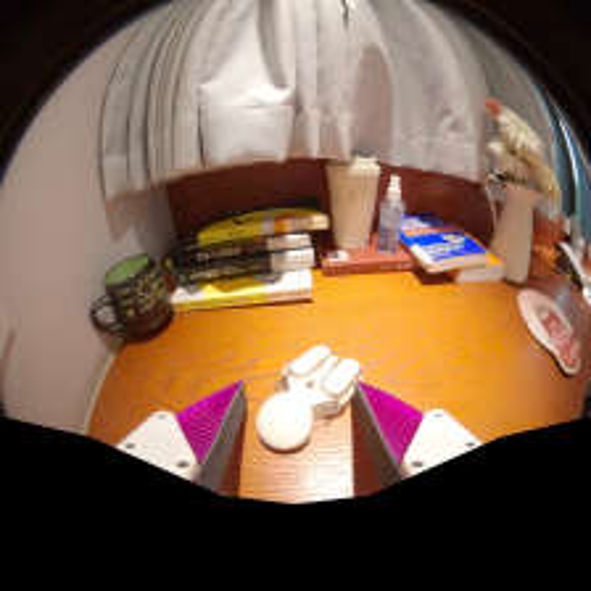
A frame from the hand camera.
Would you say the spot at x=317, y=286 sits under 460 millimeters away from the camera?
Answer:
Yes
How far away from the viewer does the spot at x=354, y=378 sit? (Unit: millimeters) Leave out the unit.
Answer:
191
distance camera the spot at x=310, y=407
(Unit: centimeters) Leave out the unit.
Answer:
16.8
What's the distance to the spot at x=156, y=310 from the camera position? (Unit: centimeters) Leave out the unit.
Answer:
26.8
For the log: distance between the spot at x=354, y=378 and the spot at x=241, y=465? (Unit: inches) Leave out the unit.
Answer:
5.0
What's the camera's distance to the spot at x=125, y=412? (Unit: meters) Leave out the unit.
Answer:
0.179
